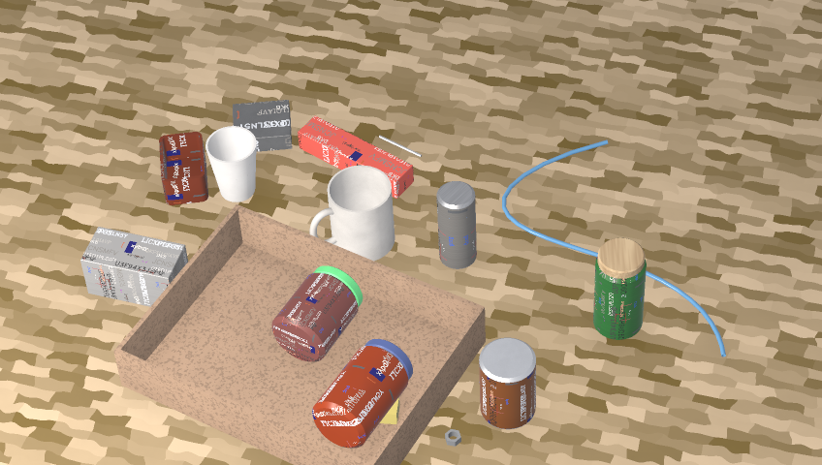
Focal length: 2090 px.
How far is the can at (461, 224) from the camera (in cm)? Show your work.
Physical size ≈ 5.1 cm
Edge pixels: (438, 226), (475, 224)
Size in pixels = √((475 − 438)² + (226 − 224)²) = 37 px
Depth = focal length × physical size / size in pixels = 2090 × 5.1 / 37 = 288.1 cm
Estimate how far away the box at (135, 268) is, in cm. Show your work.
Physical size ≈ 13.7 cm
Edge pixels: (82, 257), (175, 277)
Size in pixels = √((175 − 82)² + (277 − 257)²) = 95 px
Depth = focal length × physical size / size in pixels = 2090 × 13.7 / 95 = 301.4 cm
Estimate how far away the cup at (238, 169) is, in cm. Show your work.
Physical size ≈ 10.9 cm
Edge pixels: (225, 127), (248, 197)
Size in pixels = √((248 − 225)² + (197 − 127)²) = 74 px
Depth = focal length × physical size / size in pixels = 2090 × 10.9 / 74 = 307.9 cm
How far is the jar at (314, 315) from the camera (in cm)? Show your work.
Physical size ≈ 13.3 cm
Edge pixels: (288, 352), (346, 274)
Size in pixels = √((346 − 288)² + (352 − 274)²) = 97 px
Depth = focal length × physical size / size in pixels = 2090 × 13.3 / 97 = 286.6 cm
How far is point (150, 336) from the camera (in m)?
2.85
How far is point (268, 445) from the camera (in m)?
2.75
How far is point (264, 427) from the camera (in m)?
2.72
